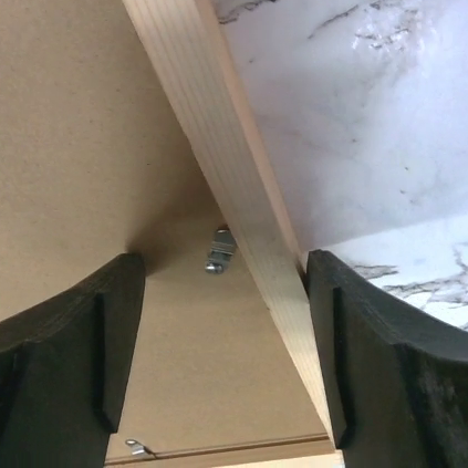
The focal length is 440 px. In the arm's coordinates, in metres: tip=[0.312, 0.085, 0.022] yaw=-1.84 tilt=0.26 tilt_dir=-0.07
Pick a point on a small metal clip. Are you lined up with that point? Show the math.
Small metal clip: pixel (224, 246)
Spot straight below the gripper: (226, 253)
Gap right in the image ≈ -0.001 m
Gap up in the image ≈ 0.004 m
Image right, in the arm's axes = (cos(yaw), sin(yaw)) = (cos(-1.84), sin(-1.84)) = (-0.266, -0.964)
Image up, in the arm's axes = (-sin(yaw), cos(yaw)) = (0.964, -0.266)
Move = gap right × image right + gap up × image up = -0.001 × (-0.266, -0.964) + 0.004 × (0.964, -0.266) = (0.004, 0.000) m
New position = tip + move = (0.312, 0.085) + (0.004, 0.000) = (0.316, 0.085) m
Length of the move = √(0.004² + 0.000²) = 0.004 m
Lined up (within 0.02 m)? 0.004 < 0.02, so yes
